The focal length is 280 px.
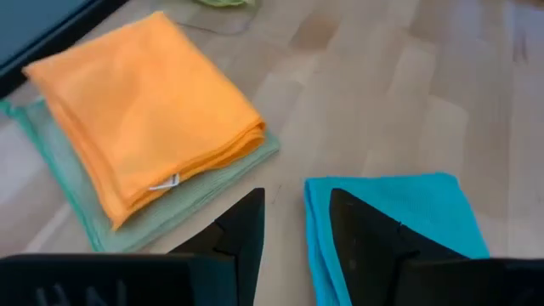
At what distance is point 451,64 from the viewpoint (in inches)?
14.27

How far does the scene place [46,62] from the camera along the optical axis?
10.18 inches

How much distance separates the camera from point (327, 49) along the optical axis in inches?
14.37

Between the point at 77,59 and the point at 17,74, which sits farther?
the point at 17,74

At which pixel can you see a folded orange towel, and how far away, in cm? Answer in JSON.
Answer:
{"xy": [145, 110], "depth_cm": 26.1}

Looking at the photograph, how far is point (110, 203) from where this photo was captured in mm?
205

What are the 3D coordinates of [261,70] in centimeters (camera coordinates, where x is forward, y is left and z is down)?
(34.1, 1.6, -10.6)

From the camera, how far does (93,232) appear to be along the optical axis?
0.207m

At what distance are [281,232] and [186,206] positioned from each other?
0.086m

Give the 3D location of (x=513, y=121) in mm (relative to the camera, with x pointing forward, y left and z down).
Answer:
(319, -281, -41)

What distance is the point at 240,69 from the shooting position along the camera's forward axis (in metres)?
0.341

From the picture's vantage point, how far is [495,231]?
0.833 ft

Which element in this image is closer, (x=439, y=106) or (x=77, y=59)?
(x=77, y=59)

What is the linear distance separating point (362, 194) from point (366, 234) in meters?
0.179

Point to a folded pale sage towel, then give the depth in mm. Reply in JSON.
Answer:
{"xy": [76, 200], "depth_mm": 233}

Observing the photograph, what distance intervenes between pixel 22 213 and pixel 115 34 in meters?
0.194

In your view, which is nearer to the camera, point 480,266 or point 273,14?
point 480,266

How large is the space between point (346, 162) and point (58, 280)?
0.881 ft

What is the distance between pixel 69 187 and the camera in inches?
9.44
